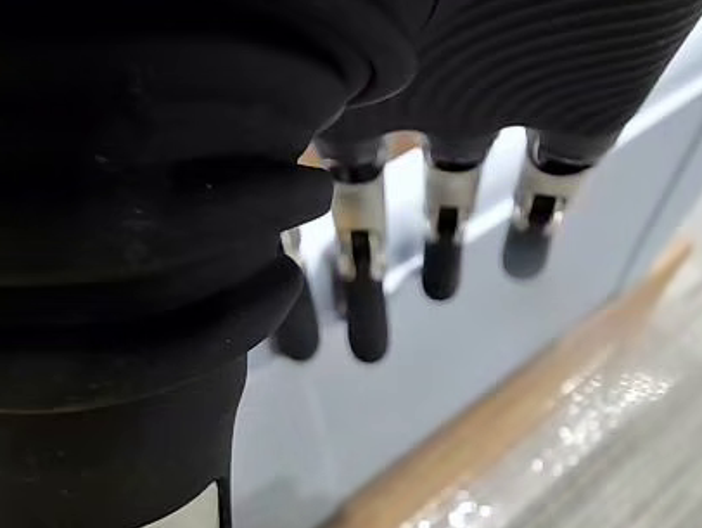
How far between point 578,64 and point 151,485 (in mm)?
92

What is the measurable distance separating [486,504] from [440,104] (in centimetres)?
54.5

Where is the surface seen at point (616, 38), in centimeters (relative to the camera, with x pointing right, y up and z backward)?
(3.8, 3.2, -7.7)

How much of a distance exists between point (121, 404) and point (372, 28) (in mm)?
56

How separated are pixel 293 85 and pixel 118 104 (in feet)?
0.061

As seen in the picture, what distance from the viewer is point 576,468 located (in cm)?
54.9

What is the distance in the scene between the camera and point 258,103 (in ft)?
0.193

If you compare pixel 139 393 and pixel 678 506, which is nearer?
pixel 139 393

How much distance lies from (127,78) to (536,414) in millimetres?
620

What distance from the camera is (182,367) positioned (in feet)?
0.216

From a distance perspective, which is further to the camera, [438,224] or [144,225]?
[438,224]

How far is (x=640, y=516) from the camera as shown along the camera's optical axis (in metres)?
0.510

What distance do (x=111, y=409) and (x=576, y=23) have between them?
0.269 ft

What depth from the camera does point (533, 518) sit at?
0.521m

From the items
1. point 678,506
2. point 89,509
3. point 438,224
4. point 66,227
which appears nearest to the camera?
point 66,227

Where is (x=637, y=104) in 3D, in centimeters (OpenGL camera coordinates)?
(5.0, 2.8, -9.4)

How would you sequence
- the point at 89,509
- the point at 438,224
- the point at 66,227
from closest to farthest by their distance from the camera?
1. the point at 66,227
2. the point at 89,509
3. the point at 438,224

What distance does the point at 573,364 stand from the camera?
62.1 centimetres

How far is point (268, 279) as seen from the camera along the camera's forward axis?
7.5cm

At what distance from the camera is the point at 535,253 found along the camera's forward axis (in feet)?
0.567

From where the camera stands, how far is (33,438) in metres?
0.068

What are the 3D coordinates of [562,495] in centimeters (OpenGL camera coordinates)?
(23.2, -25.2, -53.2)

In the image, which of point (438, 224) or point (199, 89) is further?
point (438, 224)
